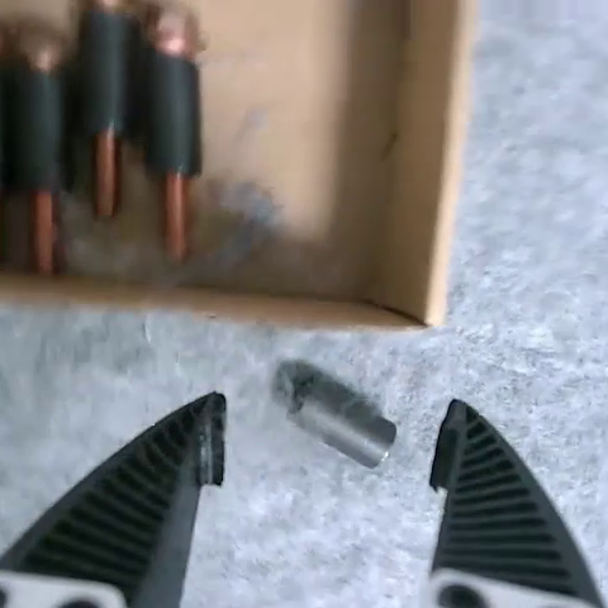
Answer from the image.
- What is the maximum extent of the loose dark sleeve (inches)?
= 1.8
- Along the viewing direction, how far away is the loose dark sleeve (inches)?
= 7.4
- Estimate the distance that separates the cardboard box at (x=427, y=166) and the loose dark sleeve at (x=335, y=413). (Unit: inches)
= 3.3
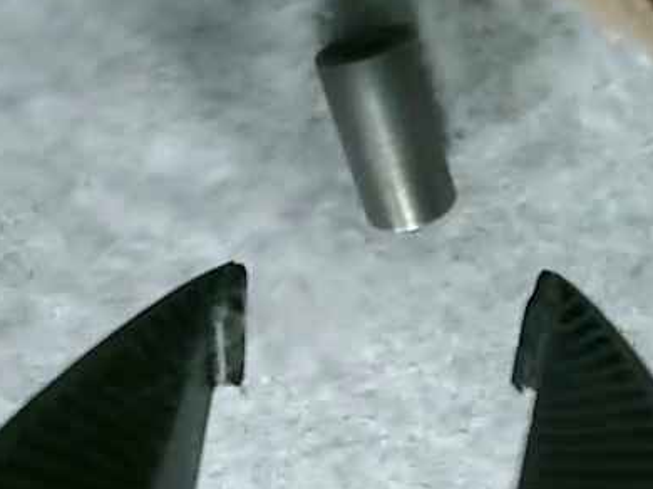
- What is the maximum extent of the loose dark grey sleeve (inches)?
= 1.5
- Along the viewing direction, how far away is the loose dark grey sleeve (inches)?
= 5.2
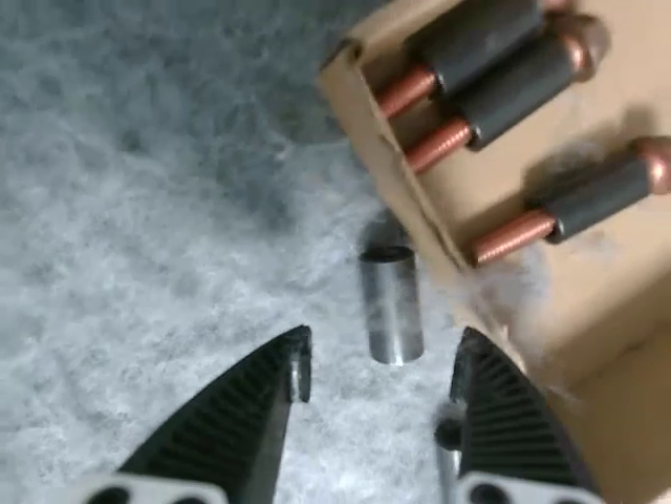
- What is the maximum extent of the loose grey sleeve (inches)?
= 1.5
- Along the viewing direction, how far away is the loose grey sleeve (inches)?
= 6.0
